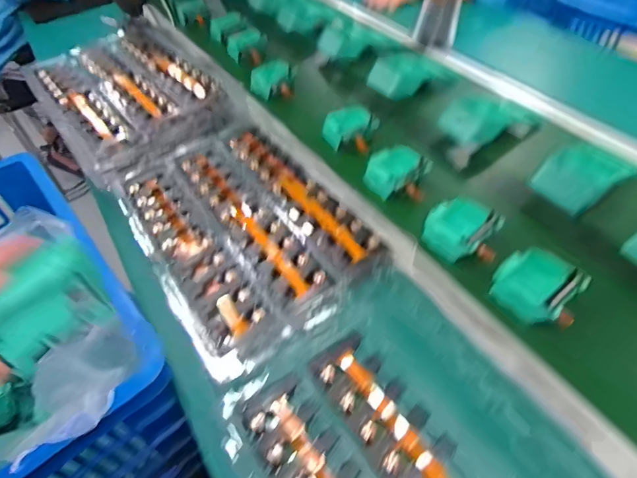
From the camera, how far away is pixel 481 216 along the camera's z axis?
52.8 cm

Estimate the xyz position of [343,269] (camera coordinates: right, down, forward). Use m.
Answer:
(0.030, 0.036, 0.481)

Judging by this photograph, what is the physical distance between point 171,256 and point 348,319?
242mm

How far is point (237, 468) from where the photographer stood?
1.223 feet

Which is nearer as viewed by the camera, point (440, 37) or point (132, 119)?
point (132, 119)

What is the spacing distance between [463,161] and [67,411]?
0.63m

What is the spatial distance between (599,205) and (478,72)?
1.678 feet

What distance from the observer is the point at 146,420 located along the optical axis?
0.46m

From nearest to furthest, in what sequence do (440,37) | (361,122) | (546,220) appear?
(546,220) → (361,122) → (440,37)

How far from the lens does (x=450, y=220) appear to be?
531mm

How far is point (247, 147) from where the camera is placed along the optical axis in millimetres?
637

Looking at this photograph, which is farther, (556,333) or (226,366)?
(556,333)

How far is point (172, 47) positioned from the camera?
2.876 ft

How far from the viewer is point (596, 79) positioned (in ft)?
3.28

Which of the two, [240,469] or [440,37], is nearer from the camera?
[240,469]

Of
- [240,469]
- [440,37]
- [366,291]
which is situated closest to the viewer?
[240,469]

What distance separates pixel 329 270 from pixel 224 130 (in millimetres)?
340

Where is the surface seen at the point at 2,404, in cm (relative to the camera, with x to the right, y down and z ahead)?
(-46.1, 24.2, 58.6)

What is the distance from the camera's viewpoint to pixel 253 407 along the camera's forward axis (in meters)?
0.40

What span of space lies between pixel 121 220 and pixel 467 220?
0.51 meters

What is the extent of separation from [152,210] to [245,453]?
34.3cm

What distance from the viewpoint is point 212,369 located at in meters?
0.42

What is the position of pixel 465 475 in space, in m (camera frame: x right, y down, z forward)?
(0.133, 0.213, 0.362)
